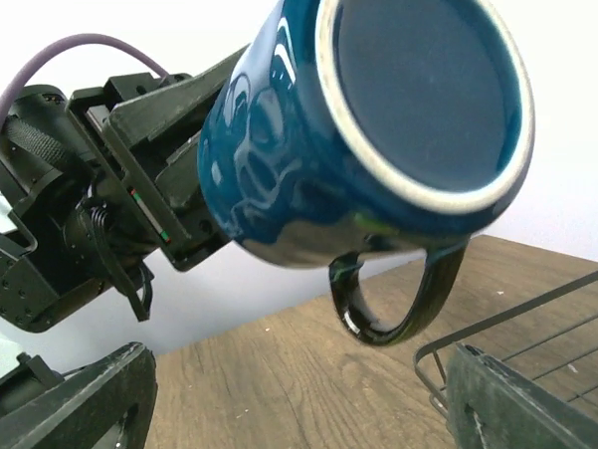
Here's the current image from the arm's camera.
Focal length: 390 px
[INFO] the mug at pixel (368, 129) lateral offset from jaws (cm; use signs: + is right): 1.5
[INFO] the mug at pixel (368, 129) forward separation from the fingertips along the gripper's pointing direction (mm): 17
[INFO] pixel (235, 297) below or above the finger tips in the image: above
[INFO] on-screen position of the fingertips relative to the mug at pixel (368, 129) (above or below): below
